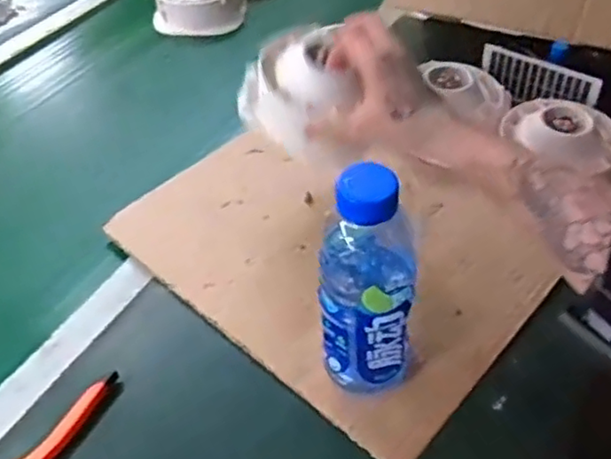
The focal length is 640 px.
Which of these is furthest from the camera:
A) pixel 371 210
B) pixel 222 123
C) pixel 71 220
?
pixel 222 123

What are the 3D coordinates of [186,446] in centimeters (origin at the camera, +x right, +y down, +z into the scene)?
(-9.0, 16.5, 50.1)

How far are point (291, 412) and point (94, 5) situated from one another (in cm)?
76.5

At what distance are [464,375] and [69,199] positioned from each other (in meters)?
0.507

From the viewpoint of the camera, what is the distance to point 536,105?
0.708m

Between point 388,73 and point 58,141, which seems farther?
point 58,141

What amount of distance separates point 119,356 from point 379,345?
0.787 feet

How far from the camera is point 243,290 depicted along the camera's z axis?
2.017 ft

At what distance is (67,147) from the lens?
0.835m

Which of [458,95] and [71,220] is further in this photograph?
[71,220]

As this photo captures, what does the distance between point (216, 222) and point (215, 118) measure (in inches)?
9.09

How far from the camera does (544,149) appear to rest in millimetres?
645

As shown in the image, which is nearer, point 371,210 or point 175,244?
point 371,210

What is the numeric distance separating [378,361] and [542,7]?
1.839ft

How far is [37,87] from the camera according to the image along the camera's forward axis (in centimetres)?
89.0

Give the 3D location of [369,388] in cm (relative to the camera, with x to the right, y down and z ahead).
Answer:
(5.1, 12.6, 51.1)

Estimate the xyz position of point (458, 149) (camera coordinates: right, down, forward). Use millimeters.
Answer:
(123, -64, 504)

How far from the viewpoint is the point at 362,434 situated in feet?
1.668

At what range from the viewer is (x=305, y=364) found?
0.551 metres

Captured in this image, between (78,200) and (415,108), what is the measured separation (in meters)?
0.445

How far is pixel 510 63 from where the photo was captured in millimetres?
731

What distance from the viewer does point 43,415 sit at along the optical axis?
0.545 metres

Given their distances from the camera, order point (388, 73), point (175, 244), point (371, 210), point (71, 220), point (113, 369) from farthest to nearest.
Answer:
point (71, 220) → point (175, 244) → point (113, 369) → point (388, 73) → point (371, 210)
